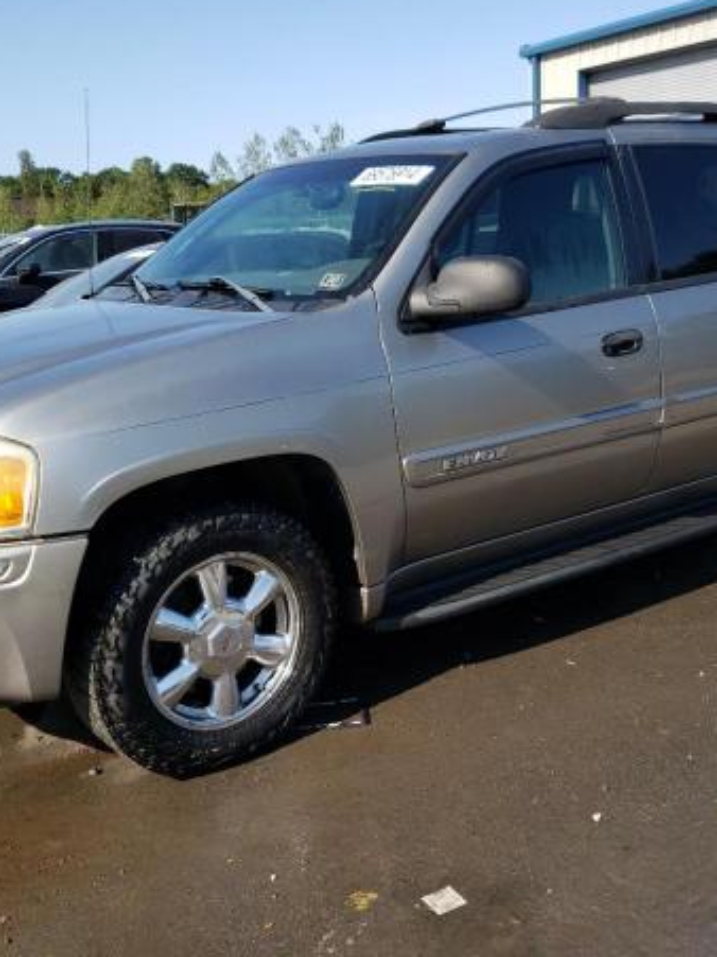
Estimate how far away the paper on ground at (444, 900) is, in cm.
264.5
